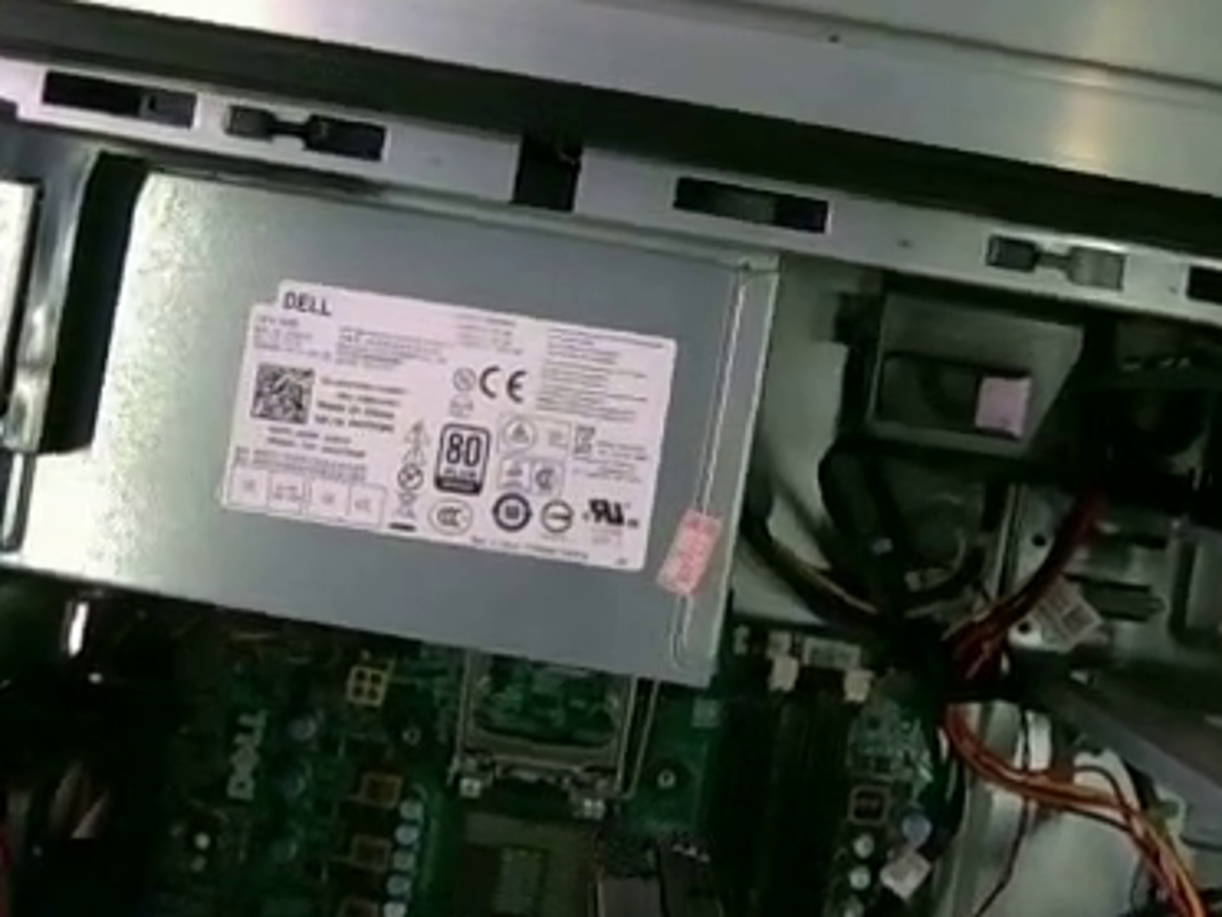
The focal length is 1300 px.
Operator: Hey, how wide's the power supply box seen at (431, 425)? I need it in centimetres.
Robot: 7.6 centimetres, roughly.
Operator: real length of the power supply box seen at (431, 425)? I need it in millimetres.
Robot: It comes to about 117 millimetres.
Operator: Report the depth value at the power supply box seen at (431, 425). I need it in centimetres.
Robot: Roughly 23.6 centimetres.
